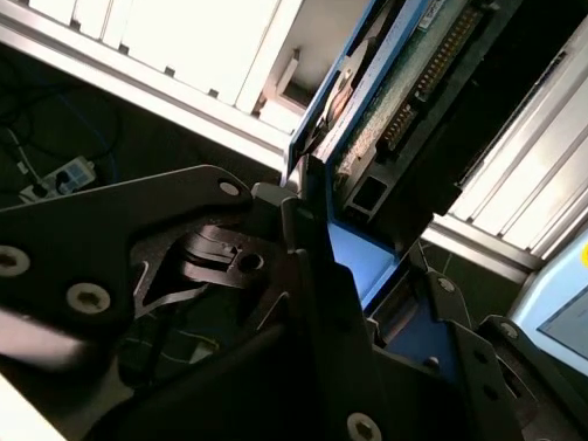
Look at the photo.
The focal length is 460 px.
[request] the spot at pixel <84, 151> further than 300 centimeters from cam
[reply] no
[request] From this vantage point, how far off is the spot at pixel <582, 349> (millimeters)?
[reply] 504 millimeters
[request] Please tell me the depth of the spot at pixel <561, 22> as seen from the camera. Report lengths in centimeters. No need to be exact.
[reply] 11 centimeters
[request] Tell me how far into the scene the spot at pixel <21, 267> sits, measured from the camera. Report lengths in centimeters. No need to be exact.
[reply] 7 centimeters
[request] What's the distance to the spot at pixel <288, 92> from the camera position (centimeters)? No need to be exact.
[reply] 37 centimeters
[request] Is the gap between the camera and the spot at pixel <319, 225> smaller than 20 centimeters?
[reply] yes
